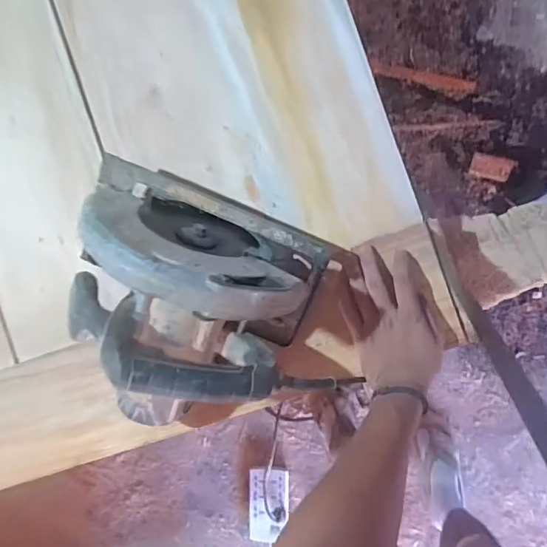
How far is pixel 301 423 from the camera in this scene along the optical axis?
1.36 meters

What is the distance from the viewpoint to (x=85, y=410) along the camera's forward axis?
616 mm

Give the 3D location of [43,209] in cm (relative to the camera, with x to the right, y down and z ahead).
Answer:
(-30.4, -8.4, 62.8)

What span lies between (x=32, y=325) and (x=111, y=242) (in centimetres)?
30.6

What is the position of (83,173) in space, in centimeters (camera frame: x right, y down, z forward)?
(-24.5, -12.9, 61.5)

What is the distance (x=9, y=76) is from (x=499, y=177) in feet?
3.81

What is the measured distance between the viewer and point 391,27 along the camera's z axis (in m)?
1.34

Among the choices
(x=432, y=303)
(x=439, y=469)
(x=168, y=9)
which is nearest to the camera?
(x=432, y=303)

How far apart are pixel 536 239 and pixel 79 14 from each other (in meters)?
0.66

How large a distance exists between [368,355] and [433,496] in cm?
87.6

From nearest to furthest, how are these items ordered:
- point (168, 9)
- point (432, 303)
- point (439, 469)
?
point (432, 303)
point (168, 9)
point (439, 469)

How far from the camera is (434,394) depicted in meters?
1.29

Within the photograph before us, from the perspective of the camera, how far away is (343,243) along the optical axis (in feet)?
1.85

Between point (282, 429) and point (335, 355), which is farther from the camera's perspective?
point (282, 429)

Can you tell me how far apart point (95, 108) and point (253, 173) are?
0.23m

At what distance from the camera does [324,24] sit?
1.880ft

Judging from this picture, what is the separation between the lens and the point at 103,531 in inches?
56.96

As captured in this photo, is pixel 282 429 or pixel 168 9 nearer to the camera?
pixel 168 9

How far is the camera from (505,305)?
126.9 cm

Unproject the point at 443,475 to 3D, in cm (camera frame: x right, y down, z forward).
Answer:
(44.2, 52.4, 123.5)

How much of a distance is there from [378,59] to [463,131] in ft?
1.03

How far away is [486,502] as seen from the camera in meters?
1.26
